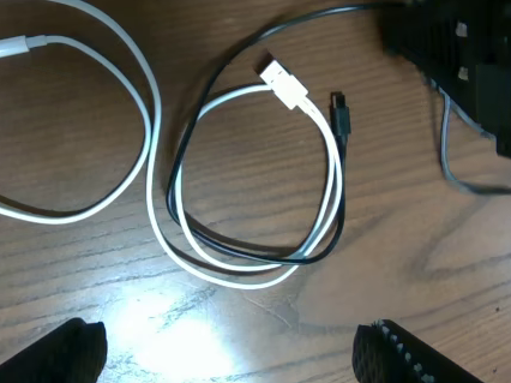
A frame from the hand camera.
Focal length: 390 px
Operator: What's the remaining forward stroke to the white plug located at (14, 46)? Give it in inches. Answer in a sentence.
Robot: Along where the gripper points, the separation between its tips and the white plug located at (14, 46) is 4.7 in.
Operator: Work out how far left or right the white plug located at (14, 46) is from the claw. Give it in inches. Answer in a sentence.
Robot: The sideways correction needed to align the end effector with the white plug located at (14, 46) is 3.9 in to the left.
Operator: Please tell me if, in the camera image, the end effector must shift up or down to be aimed at the white plug located at (14, 46). Answer in a sentence.
Robot: Going by the hand-eye camera, the hand must shift toward the white plug located at (14, 46) up.
